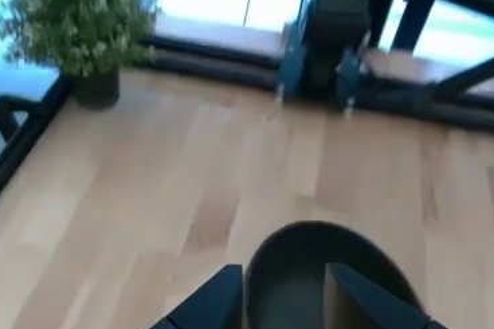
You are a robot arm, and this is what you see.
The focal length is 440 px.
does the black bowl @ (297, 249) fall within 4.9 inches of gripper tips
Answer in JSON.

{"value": false}

